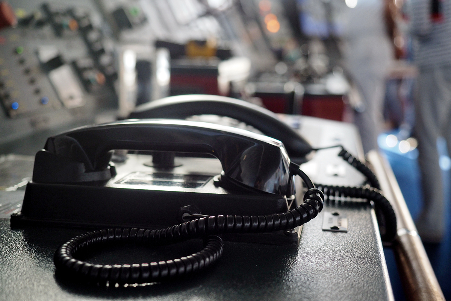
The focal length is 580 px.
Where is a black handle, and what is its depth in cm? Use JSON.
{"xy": [164, 136], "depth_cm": 49.3}
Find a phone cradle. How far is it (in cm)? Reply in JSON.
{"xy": [157, 190], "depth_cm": 47.2}
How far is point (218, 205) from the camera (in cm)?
46.4
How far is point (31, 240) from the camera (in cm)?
45.4
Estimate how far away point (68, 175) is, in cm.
48.6
